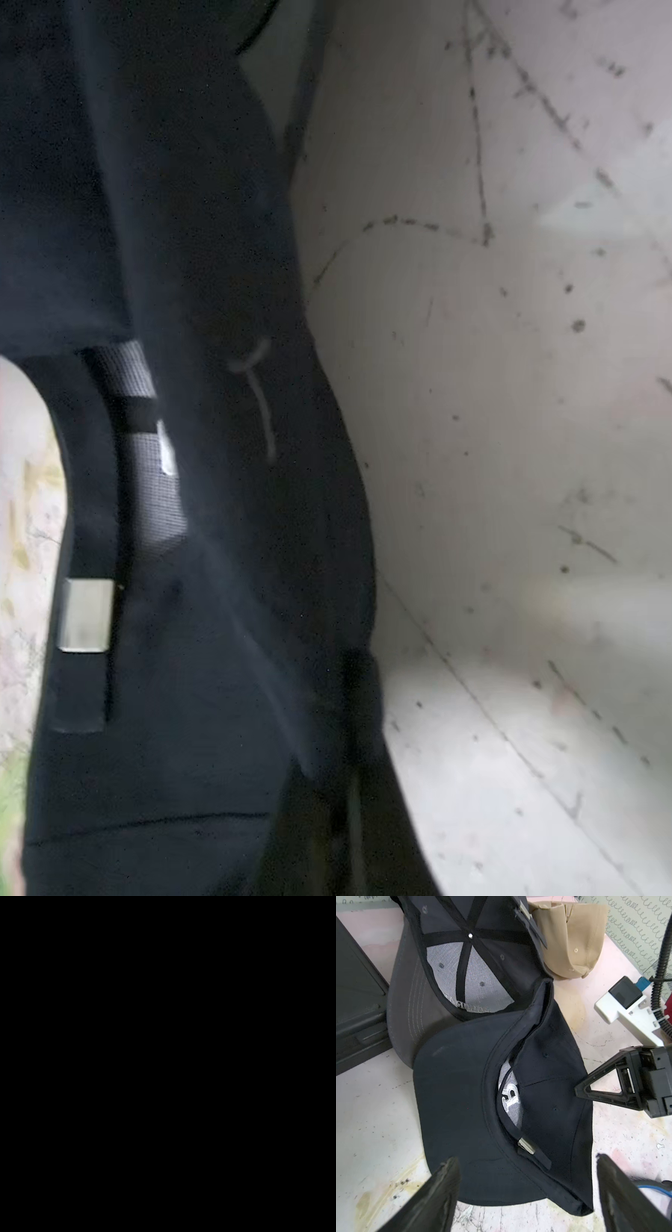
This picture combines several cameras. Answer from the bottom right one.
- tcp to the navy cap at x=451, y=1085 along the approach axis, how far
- Estimated 4.0 in.
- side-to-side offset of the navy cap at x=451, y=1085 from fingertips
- I'd say 3.1 in left.
